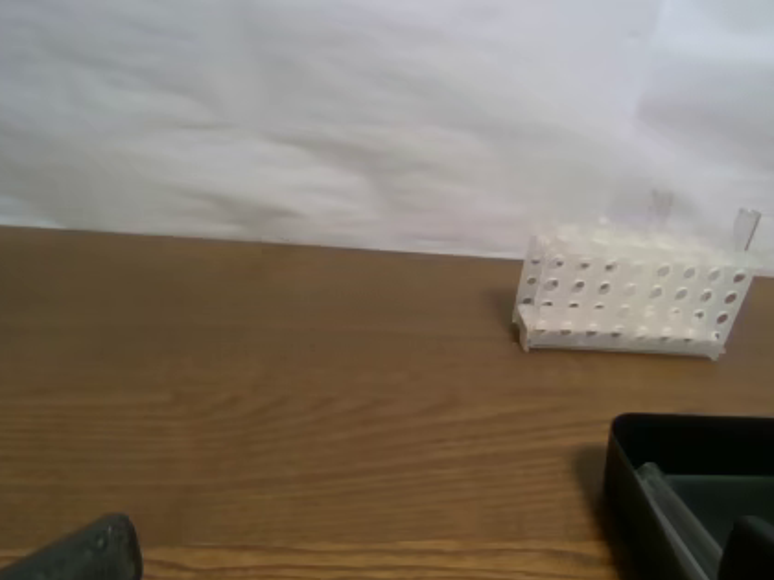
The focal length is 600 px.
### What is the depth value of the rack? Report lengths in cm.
48.5 cm.

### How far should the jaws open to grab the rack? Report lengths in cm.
9.8 cm.

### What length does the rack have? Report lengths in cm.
18.9 cm.

